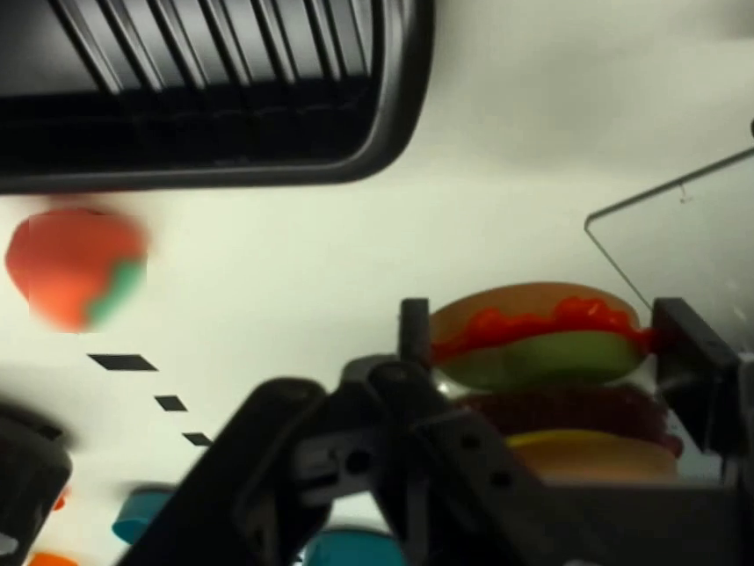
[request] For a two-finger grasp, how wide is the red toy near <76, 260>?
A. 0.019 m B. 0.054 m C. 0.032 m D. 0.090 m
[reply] B. 0.054 m
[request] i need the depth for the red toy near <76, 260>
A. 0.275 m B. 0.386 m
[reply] A. 0.275 m
